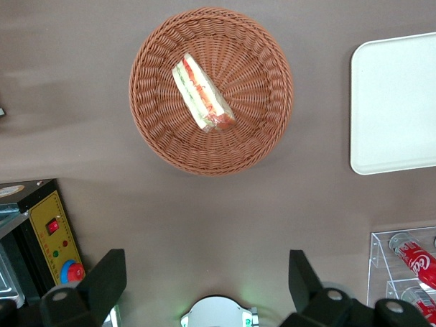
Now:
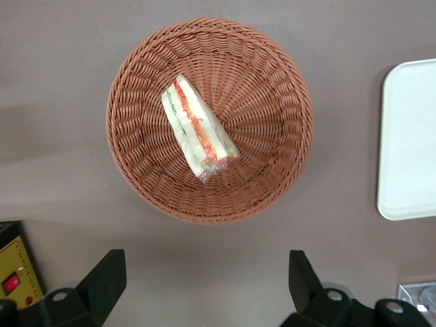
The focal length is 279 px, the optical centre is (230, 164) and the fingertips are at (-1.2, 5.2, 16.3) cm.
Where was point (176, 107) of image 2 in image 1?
[184, 78]
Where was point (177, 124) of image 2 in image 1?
[185, 91]
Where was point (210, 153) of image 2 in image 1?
[211, 110]
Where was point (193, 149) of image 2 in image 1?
[198, 108]
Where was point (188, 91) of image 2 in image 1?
[194, 66]
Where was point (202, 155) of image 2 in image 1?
[205, 112]
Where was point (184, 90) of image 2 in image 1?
[191, 65]
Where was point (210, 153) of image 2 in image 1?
[211, 110]
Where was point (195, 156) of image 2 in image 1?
[200, 113]
